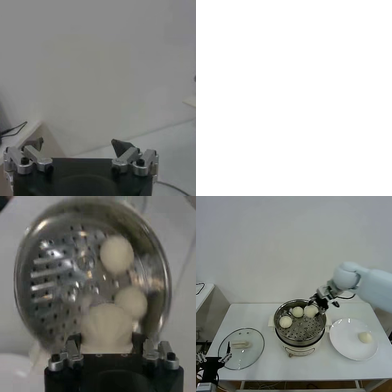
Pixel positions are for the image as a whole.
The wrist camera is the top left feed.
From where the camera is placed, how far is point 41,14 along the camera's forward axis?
0.649m

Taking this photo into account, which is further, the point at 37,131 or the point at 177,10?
the point at 37,131

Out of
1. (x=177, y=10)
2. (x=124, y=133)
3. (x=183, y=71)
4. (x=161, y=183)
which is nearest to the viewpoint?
(x=161, y=183)

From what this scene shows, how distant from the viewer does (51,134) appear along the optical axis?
29.95 inches

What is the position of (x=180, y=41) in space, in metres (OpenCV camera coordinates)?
(0.286, -0.198, 0.667)

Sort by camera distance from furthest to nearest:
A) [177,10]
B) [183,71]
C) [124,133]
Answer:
[124,133] > [183,71] > [177,10]

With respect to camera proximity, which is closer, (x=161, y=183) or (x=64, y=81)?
(x=161, y=183)

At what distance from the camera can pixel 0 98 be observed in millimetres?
729

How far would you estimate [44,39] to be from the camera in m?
0.670

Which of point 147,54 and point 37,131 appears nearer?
point 147,54

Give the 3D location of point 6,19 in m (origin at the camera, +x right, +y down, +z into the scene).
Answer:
(-0.365, -0.315, 0.652)

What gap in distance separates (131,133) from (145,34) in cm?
38.6

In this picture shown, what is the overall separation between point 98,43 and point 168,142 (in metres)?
0.427

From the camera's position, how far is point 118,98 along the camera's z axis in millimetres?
718

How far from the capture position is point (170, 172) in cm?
49.7

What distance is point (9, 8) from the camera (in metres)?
0.643

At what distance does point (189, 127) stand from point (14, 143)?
0.615 metres

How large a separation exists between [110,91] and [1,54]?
1.561ft

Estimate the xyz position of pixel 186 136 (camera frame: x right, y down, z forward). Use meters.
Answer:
(0.291, 0.130, 0.635)

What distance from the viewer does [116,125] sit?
0.742 m

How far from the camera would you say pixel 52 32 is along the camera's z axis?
663 millimetres

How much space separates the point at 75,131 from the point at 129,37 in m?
0.435

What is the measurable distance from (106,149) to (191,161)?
0.306 m
